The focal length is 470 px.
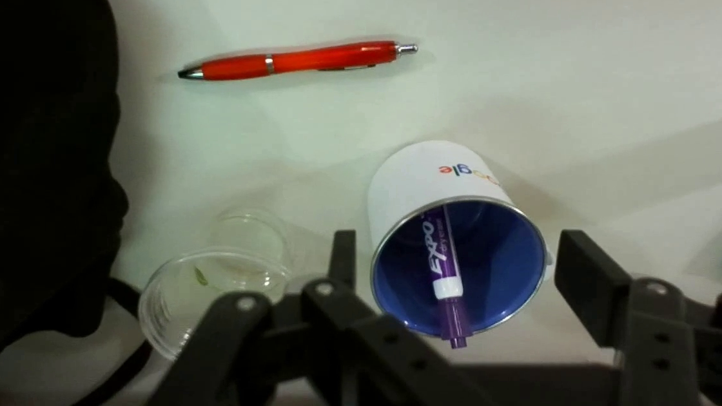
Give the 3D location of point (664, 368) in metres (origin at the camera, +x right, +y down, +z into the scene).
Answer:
(0.055, 0.030, 0.085)

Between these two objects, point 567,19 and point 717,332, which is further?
point 567,19

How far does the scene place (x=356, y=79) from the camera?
28.6 centimetres

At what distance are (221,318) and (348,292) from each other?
0.03 m

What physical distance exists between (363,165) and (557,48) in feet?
0.46

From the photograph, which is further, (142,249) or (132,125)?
(142,249)

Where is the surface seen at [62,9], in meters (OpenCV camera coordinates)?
(-0.135, -0.087, 0.216)

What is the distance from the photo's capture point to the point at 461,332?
0.28 m

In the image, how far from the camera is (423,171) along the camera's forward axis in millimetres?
274

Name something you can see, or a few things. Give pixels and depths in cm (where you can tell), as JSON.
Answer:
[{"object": "purple marker", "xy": [446, 252], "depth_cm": 28.8}, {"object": "clear plastic cup", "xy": [172, 290]}, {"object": "red pen", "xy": [301, 61], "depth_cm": 26.8}, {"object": "white table", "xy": [565, 46], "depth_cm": 28.3}]

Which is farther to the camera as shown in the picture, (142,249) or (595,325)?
(142,249)

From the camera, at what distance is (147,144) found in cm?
29.9

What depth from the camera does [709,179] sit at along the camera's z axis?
0.34 metres

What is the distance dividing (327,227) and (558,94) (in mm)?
176

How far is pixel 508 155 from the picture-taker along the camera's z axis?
31.8cm

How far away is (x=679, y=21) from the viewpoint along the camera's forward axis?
28.0 centimetres

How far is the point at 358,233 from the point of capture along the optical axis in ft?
1.12
